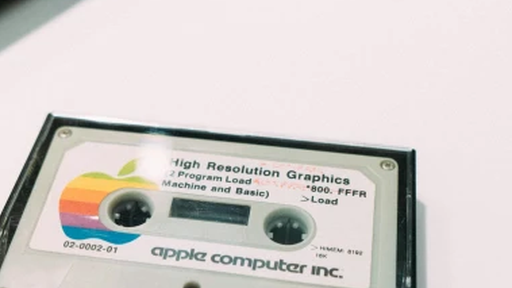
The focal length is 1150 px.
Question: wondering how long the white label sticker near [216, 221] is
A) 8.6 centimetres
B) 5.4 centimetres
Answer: A

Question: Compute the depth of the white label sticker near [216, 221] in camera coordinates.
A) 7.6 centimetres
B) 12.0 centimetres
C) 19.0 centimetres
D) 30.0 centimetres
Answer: D

